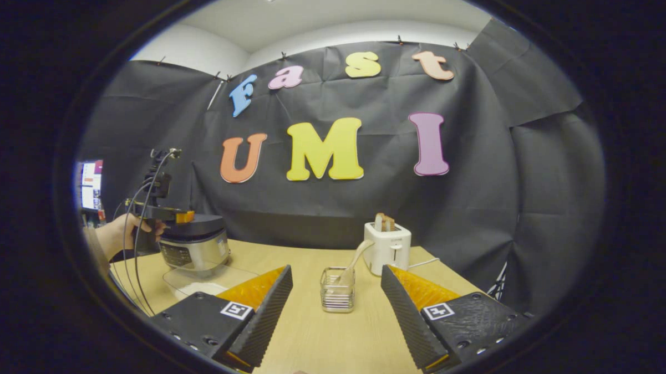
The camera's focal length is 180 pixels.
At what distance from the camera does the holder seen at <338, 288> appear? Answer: Its depth is about 11.9 inches.
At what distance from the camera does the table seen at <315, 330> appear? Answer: Its depth is about 9.3 inches.
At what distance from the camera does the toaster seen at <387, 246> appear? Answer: Its depth is about 18.6 inches.
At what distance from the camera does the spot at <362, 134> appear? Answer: Its depth is about 29.1 inches.
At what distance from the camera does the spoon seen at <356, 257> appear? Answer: Its depth is about 15.1 inches.
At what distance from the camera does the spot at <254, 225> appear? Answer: Its depth is about 32.8 inches.
